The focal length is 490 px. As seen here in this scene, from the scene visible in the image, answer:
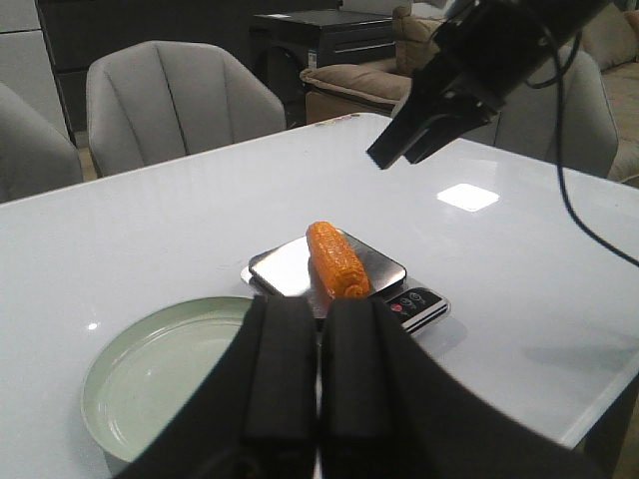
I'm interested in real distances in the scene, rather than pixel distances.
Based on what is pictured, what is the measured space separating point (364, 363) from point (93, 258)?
62.6cm

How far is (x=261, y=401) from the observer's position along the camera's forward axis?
7.7cm

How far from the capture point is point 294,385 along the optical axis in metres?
0.081

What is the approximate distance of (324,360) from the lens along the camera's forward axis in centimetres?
9.7

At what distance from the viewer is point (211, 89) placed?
4.106 ft

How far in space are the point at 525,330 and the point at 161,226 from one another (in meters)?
0.500

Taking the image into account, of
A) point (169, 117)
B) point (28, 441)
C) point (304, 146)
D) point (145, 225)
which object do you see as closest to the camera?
point (28, 441)

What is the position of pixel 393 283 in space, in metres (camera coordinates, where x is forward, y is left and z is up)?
(0.522, -0.078, -0.071)

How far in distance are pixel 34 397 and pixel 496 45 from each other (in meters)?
0.475

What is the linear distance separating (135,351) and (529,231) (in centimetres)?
52.9

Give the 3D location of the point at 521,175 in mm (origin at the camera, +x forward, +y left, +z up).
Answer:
(861, -352, 74)

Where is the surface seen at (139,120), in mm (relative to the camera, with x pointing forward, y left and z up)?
(1169, 430, 231)

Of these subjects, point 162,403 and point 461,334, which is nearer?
point 162,403

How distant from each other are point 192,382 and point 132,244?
0.291 m

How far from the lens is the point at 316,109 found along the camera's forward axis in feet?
6.711

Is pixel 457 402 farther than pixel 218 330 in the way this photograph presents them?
No

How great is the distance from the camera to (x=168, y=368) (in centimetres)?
45.5

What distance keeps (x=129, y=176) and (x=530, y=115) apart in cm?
91.9

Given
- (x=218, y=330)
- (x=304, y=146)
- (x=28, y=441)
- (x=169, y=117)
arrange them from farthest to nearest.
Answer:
(x=169, y=117) → (x=304, y=146) → (x=218, y=330) → (x=28, y=441)

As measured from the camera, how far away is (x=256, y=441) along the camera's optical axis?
0.070m

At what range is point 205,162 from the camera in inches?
36.64

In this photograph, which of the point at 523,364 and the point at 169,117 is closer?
the point at 523,364

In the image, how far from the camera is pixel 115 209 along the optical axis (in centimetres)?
76.5
